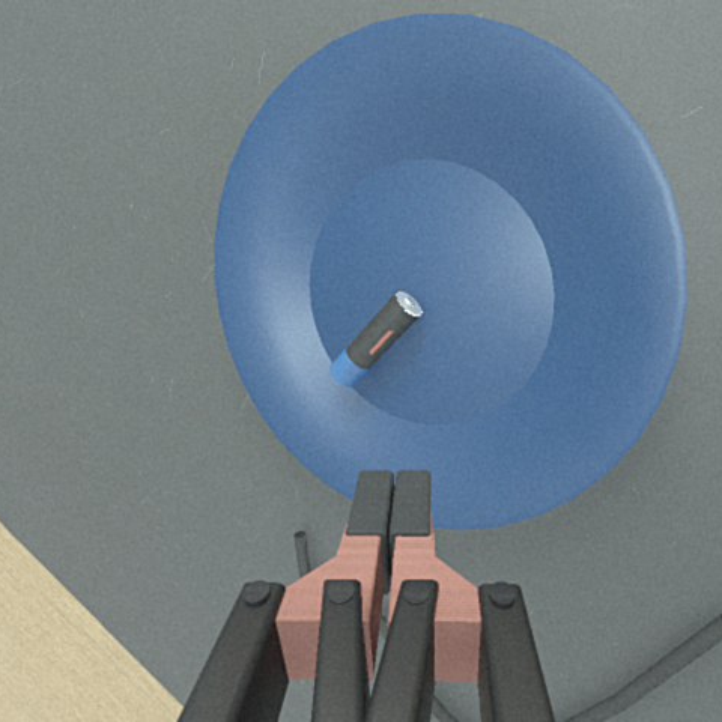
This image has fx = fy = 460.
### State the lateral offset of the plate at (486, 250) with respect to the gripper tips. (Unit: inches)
right by 1.2 inches

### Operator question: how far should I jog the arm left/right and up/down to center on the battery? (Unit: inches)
left by 0.6 inches and up by 0.3 inches

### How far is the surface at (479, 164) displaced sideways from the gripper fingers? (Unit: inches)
right by 1.0 inches

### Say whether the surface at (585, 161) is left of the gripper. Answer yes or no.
no

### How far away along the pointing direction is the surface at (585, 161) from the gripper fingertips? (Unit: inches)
around 2.9 inches

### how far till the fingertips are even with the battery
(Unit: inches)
around 3.5 inches

